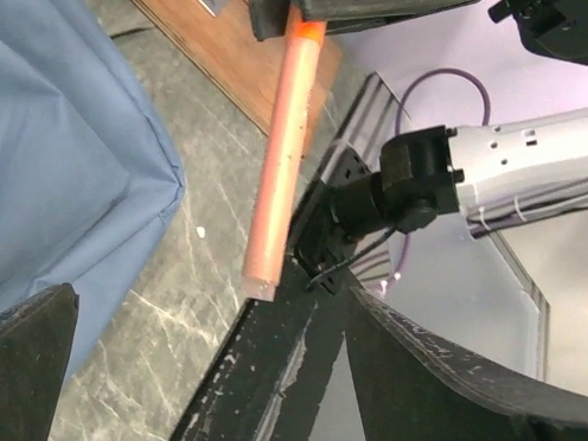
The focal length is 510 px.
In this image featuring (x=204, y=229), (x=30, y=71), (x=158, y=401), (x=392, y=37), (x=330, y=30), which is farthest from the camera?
(x=392, y=37)

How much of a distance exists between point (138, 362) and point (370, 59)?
0.59 m

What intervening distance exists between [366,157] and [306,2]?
0.56 meters

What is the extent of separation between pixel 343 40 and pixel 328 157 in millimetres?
226

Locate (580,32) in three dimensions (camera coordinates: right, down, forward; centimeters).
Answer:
(15.1, -10.0, 29.5)

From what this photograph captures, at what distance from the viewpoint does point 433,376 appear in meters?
0.09

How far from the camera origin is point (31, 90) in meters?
0.25

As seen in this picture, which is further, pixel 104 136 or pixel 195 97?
pixel 195 97

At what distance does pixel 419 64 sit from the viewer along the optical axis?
776mm

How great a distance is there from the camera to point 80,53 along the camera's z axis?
28.0 cm

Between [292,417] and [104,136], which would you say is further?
[292,417]

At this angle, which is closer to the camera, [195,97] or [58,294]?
[58,294]

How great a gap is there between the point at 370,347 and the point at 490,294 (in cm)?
79.2

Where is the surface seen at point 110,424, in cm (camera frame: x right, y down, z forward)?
(-12.7, 14.2, 33.8)

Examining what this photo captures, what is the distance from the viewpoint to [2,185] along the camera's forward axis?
25.2cm

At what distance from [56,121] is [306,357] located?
1.083 ft

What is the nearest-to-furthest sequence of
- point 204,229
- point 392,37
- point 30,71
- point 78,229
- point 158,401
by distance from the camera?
point 30,71 < point 78,229 < point 158,401 < point 204,229 < point 392,37

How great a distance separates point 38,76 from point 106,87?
4.2cm

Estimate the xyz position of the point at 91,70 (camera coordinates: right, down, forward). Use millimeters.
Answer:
(-116, -86, 283)

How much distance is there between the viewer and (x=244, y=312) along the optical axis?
466 millimetres

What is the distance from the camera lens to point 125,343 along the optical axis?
36.5cm

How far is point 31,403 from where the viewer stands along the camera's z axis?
109mm

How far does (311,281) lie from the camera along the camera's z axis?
1.749 ft
